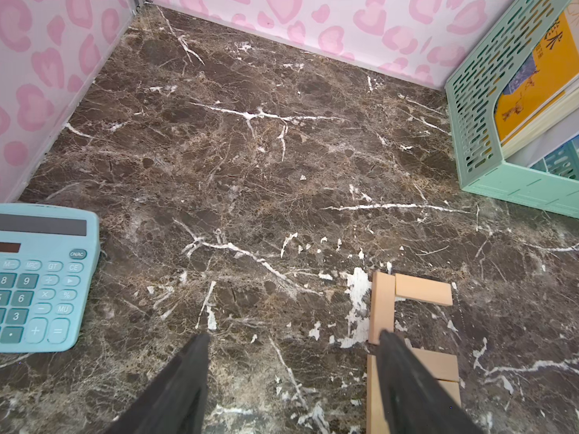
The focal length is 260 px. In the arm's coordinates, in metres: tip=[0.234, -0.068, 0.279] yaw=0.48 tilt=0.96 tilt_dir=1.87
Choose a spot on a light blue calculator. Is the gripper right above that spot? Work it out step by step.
Light blue calculator: pixel (20, 310)
Going straight down, the gripper lands at: (240, 341)
Gap right in the picture ≈ -0.232 m
Gap up in the picture ≈ 0.028 m
Picture right, in the arm's axes = (cos(yaw), sin(yaw)) = (cos(0.48), sin(0.48)) = (0.887, 0.462)
Picture up, in the arm's axes = (-sin(yaw), cos(yaw)) = (-0.462, 0.887)
Move = gap right × picture right + gap up × picture up = -0.232 × (0.887, 0.462) + 0.028 × (-0.462, 0.887) = (-0.219, -0.082) m
Target = tip + move = (0.234, -0.068) + (-0.219, -0.082) = (0.015, -0.150) m
Distance to move = √((-0.219)² + (-0.082)²) = 0.234 m
Lined up (within 0.02 m)? 0.234 ≥ 0.02, so no
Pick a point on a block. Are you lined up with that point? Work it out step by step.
Block: pixel (411, 287)
Going straight down, the gripper lands at: (240, 341)
Gap right in the picture ≈ 0.235 m
Gap up in the picture ≈ 0.065 m
Picture right, in the arm's axes = (cos(yaw), sin(yaw)) = (cos(0.48), sin(0.48)) = (0.887, 0.462)
Picture up, in the arm's axes = (-sin(yaw), cos(yaw)) = (-0.462, 0.887)
Move = gap right × picture right + gap up × picture up = 0.235 × (0.887, 0.462) + 0.065 × (-0.462, 0.887) = (0.178, 0.166) m
Target = tip + move = (0.234, -0.068) + (0.178, 0.166) = (0.412, 0.098) m
Distance to move = √(0.178² + 0.166²) = 0.243 m
Lined up (within 0.02 m)? 0.243 ≥ 0.02, so no
